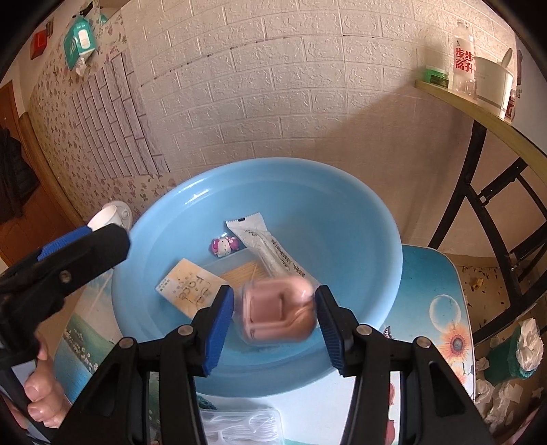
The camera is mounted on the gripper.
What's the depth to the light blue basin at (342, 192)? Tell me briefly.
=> It's roughly 210 millimeters from the lens.
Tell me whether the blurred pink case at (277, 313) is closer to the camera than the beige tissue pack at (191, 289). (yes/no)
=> Yes.
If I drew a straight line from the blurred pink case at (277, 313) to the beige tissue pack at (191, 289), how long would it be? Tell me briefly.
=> About 109 millimeters, straight-line.
